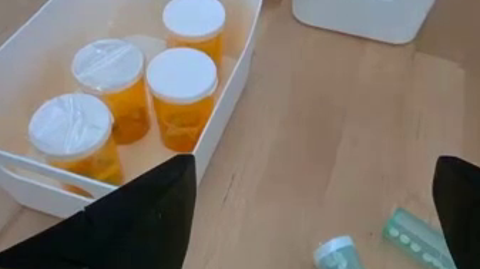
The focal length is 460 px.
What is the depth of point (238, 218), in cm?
31.8
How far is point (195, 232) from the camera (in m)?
0.308
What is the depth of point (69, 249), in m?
0.064
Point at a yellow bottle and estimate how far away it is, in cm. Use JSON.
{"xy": [107, 63], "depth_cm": 30.2}
